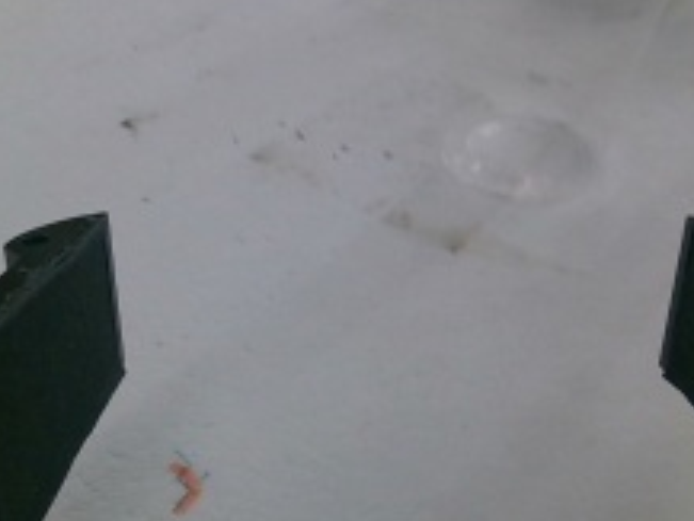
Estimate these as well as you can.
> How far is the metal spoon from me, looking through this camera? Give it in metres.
I can't tell, because I don't see any metal spoon.
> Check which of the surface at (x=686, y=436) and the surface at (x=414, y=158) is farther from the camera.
The surface at (x=414, y=158) is more distant.
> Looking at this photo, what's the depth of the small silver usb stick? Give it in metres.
This photo doesn't show any small silver usb stick.
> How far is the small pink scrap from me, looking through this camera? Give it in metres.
Somewhere near 0.136 m.
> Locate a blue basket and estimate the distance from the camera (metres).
I can't see the blue basket here.
